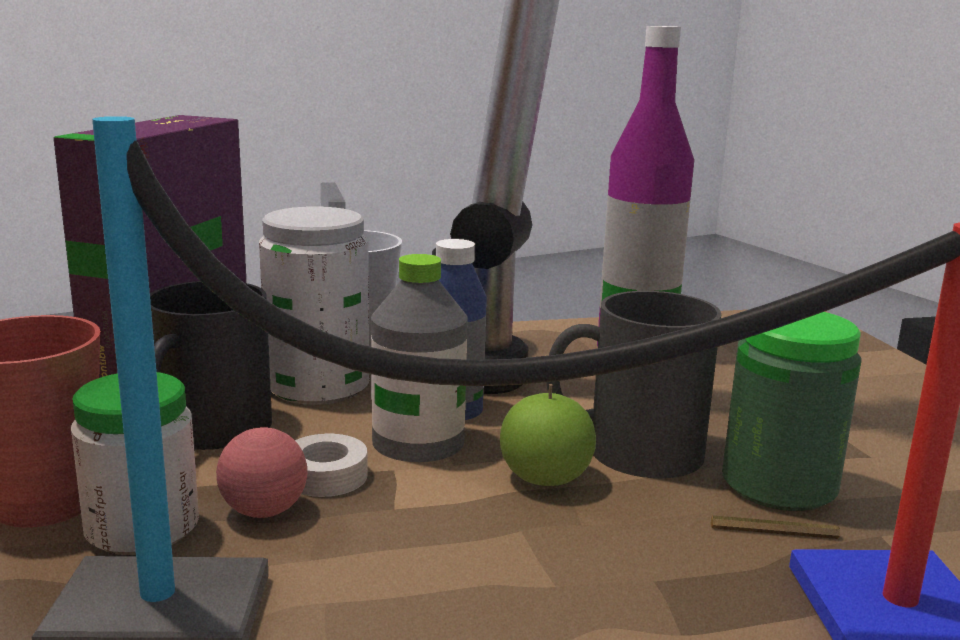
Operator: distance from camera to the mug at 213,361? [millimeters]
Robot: 673 mm
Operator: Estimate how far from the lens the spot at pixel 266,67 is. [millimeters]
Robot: 3351 mm
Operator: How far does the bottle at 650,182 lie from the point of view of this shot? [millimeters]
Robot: 838 mm
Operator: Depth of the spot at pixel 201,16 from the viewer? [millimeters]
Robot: 3193 mm
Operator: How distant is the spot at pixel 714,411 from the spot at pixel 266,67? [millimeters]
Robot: 2903 mm
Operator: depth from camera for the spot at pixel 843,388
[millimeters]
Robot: 604 mm
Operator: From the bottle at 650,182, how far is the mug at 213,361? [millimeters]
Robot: 408 mm
